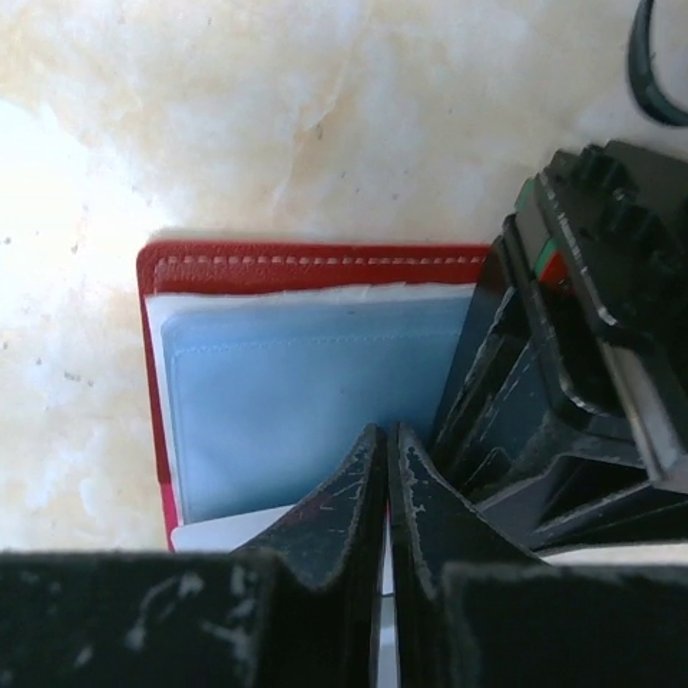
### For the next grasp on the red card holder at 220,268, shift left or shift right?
From what I can see, left.

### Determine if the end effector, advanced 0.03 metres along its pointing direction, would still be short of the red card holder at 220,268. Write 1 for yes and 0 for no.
0

